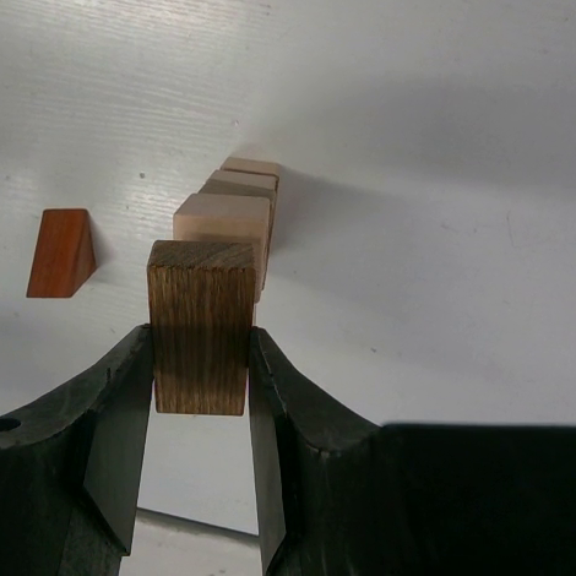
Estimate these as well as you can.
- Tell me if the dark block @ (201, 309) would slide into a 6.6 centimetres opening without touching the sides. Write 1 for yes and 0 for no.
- 1
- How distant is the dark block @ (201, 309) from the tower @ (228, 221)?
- 31 millimetres
